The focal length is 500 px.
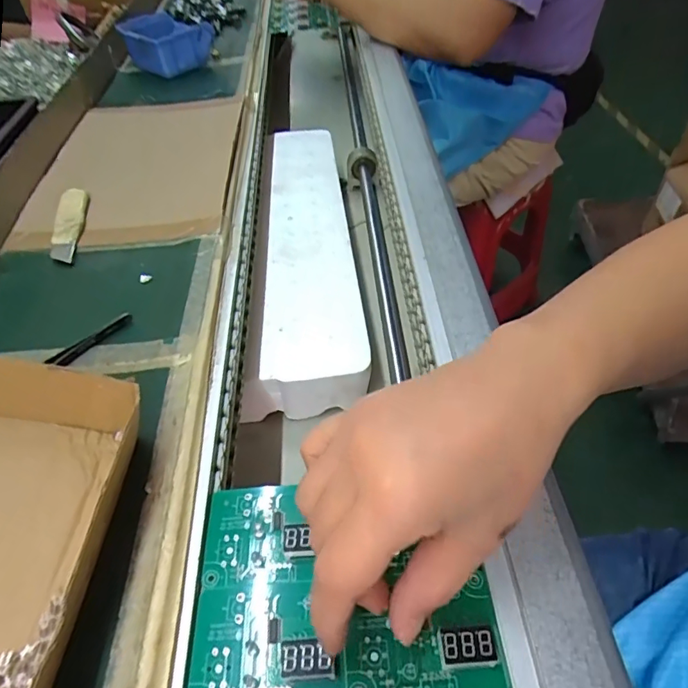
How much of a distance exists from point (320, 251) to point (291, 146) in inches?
9.38

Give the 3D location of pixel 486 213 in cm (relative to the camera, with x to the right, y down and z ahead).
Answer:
(30.3, -27.7, 106.1)

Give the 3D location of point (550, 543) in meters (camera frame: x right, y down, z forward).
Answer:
(0.099, 0.096, 0.240)

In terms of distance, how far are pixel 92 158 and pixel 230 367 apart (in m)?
0.320

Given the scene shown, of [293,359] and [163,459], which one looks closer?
[163,459]

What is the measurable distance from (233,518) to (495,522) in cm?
14.4

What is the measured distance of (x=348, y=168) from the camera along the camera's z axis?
680 millimetres

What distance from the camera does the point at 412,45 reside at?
846 mm

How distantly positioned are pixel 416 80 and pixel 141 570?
92.1 cm

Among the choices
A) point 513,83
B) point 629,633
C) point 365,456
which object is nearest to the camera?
point 365,456

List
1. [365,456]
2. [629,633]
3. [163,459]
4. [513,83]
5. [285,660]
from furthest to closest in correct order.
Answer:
[513,83], [629,633], [163,459], [285,660], [365,456]

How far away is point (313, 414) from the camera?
1.409ft

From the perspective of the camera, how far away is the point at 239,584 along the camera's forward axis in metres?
0.245

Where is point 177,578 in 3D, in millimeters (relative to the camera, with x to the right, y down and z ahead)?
(-80, 113, 241)

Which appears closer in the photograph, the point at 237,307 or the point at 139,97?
the point at 237,307

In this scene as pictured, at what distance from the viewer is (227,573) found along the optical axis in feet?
0.818

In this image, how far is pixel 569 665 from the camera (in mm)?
207

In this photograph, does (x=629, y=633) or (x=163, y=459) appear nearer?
(x=163, y=459)

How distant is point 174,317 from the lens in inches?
14.00

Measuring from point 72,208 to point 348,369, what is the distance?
0.294 metres

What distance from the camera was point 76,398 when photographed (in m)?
0.270

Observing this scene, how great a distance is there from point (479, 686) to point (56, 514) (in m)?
0.220

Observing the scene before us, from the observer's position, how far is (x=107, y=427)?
0.930ft
